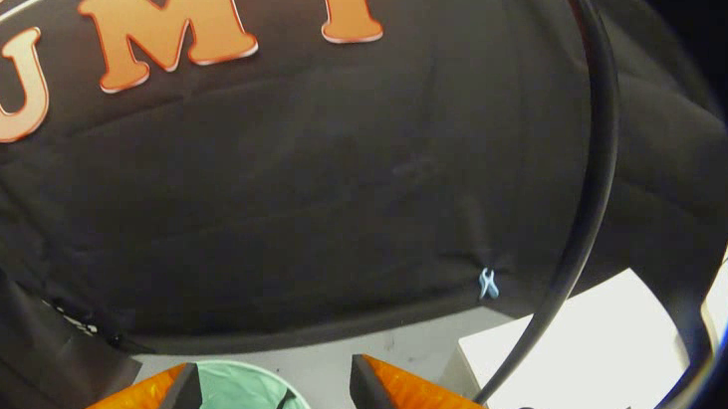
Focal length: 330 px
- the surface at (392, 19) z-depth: 64.7 cm
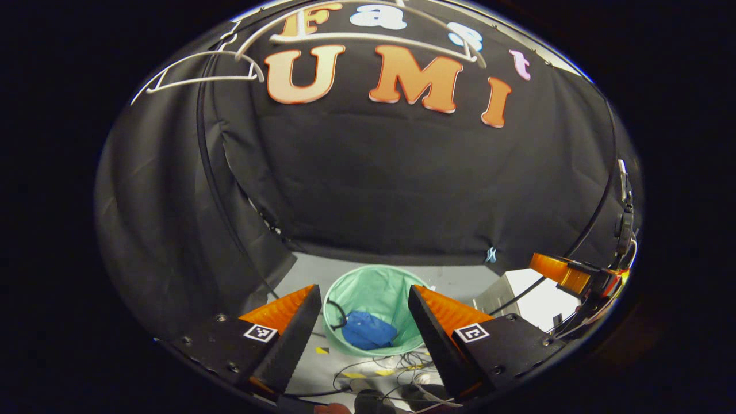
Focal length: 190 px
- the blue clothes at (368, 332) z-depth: 66.7 cm
